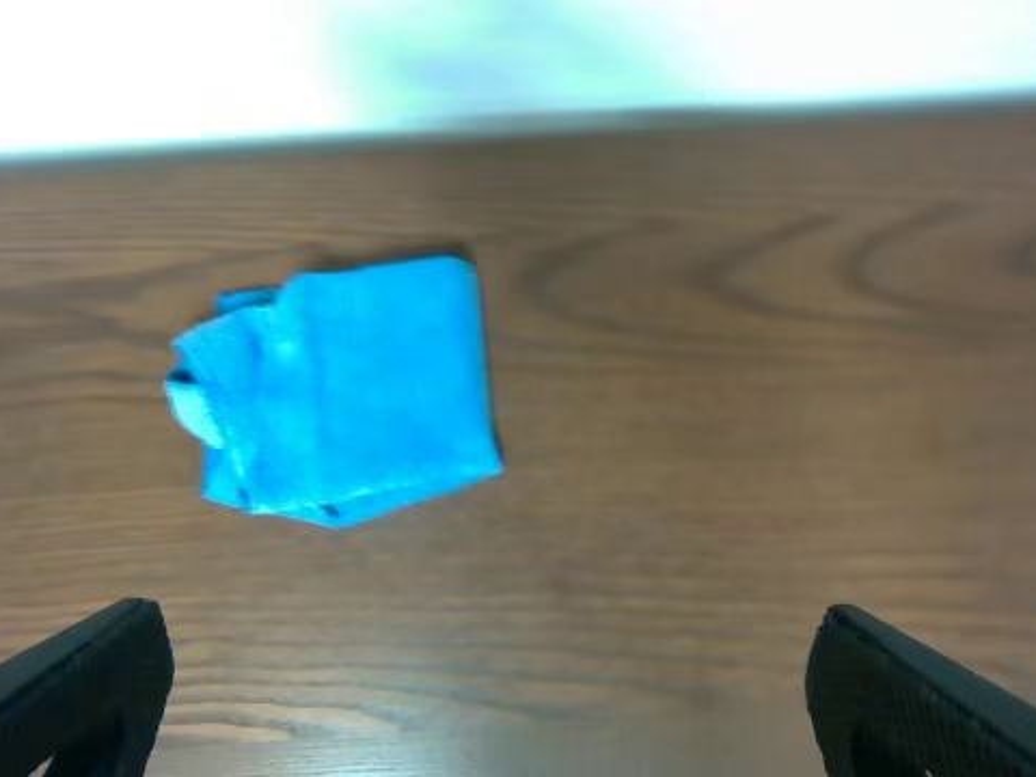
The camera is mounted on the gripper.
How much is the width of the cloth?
176 mm
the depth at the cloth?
388 mm
